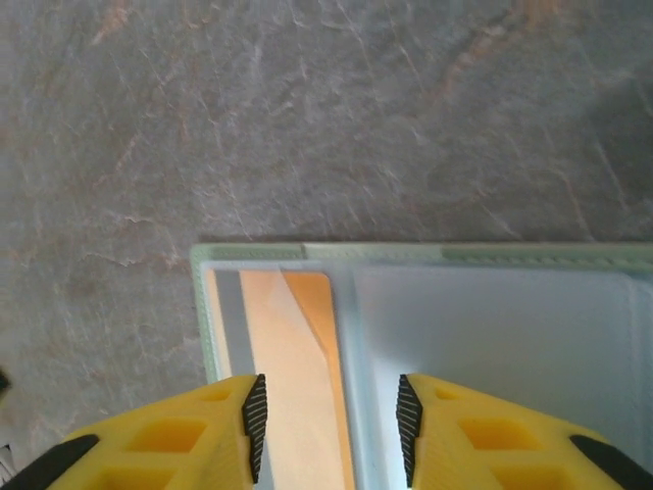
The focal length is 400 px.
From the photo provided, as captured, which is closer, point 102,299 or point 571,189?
point 571,189

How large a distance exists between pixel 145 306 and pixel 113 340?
0.167 feet

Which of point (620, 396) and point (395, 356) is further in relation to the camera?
point (395, 356)

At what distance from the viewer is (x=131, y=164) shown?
0.579 ft

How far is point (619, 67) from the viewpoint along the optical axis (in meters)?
0.070

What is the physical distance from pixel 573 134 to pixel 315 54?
0.067m

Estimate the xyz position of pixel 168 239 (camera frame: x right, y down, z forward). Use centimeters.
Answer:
(-6.9, -0.1, 17.0)

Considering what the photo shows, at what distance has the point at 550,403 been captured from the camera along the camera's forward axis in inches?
3.27

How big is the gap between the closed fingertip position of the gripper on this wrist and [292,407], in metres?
0.043

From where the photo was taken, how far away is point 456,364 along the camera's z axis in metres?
0.094

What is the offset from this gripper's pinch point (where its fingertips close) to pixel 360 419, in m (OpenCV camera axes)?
(0.008, 0.015, 0.019)

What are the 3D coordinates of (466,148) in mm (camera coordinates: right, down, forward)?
(30, -21, 89)

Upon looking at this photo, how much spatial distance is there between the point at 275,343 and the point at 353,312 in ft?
0.111

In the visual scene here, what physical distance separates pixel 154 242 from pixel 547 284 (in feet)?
0.510

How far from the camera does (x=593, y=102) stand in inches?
2.90

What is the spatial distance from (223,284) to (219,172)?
0.040 m

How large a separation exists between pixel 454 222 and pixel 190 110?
0.341 feet

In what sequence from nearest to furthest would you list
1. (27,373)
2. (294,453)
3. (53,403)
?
(294,453) → (53,403) → (27,373)

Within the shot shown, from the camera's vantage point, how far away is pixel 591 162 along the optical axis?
7.6cm

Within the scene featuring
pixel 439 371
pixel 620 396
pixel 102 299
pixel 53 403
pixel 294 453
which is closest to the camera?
pixel 620 396

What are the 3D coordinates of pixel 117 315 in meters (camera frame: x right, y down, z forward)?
(-0.115, 0.040, 0.215)

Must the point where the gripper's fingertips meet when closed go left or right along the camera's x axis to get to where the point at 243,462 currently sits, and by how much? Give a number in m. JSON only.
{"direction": "left", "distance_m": 0.017}

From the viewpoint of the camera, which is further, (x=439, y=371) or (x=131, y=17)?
(x=131, y=17)

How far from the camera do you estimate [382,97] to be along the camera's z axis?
0.099 metres

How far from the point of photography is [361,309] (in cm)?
10.7

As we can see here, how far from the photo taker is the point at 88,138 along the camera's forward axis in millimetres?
196

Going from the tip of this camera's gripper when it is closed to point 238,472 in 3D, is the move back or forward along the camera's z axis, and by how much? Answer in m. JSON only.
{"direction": "back", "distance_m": 0.021}
